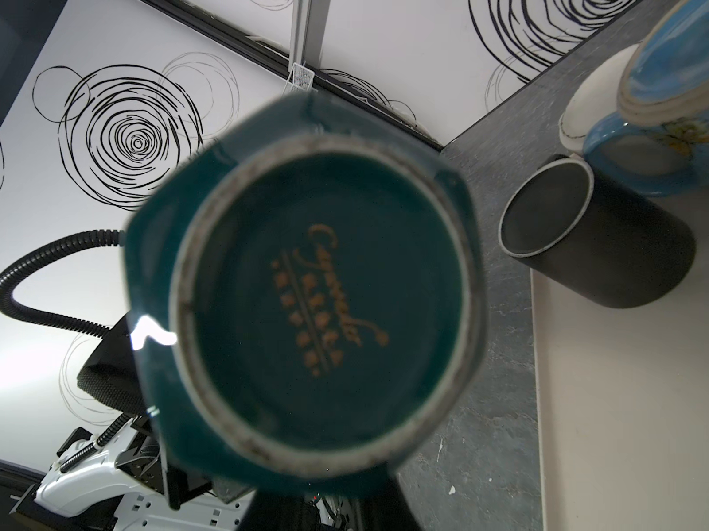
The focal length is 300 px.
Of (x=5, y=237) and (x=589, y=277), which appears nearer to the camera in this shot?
(x=589, y=277)

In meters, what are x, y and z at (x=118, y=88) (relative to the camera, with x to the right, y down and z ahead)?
(-0.555, -0.389, 0.638)

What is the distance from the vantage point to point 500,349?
36.2 centimetres

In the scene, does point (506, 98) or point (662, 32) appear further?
point (506, 98)

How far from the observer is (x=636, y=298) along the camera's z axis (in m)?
0.248

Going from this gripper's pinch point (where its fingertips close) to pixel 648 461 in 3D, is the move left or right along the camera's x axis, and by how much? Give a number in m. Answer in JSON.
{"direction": "right", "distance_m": 0.200}

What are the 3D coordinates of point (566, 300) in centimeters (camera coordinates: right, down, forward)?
(20.3, 3.2, 30.9)

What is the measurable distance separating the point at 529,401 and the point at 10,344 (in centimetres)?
93.8

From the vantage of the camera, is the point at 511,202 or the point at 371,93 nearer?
the point at 511,202

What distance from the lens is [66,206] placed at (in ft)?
1.976

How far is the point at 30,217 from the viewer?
0.583 meters

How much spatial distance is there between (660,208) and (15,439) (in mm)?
1062

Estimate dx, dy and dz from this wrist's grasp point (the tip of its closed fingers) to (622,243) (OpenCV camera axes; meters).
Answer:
(0.193, -0.065, 0.130)

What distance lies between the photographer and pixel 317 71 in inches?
29.12

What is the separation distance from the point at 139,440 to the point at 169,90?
0.732 m

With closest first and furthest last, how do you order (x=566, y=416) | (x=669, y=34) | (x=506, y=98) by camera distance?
(x=669, y=34)
(x=566, y=416)
(x=506, y=98)

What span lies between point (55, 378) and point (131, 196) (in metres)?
0.405

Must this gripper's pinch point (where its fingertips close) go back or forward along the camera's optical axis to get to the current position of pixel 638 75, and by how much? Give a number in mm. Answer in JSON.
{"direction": "forward", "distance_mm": 98}

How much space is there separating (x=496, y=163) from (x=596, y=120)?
0.280m

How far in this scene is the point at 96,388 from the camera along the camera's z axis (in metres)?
0.198

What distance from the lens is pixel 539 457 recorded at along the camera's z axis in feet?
0.863

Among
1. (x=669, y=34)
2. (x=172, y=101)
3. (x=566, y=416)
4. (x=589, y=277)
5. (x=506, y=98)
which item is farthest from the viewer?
(x=172, y=101)

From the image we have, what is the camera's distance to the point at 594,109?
0.259 metres

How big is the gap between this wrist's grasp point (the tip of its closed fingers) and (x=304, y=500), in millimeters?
35

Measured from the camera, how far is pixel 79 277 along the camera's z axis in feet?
1.967

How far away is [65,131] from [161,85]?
234 mm

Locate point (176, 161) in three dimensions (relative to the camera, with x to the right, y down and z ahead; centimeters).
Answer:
(-42.8, -23.2, 66.6)
